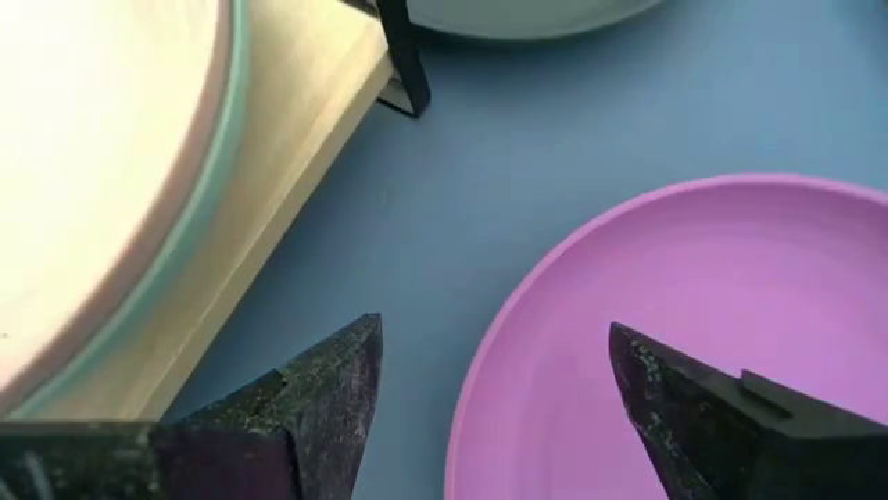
finger alignment to the pink plate located at (x=731, y=263):
8.4 cm right, then 0.0 cm up
finger alignment to the pale blue plate located at (x=192, y=222):
6.2 cm left, then 2.9 cm up
the pink plate located at (x=731, y=263) forward distance from tips along the approach axis:
4.1 cm
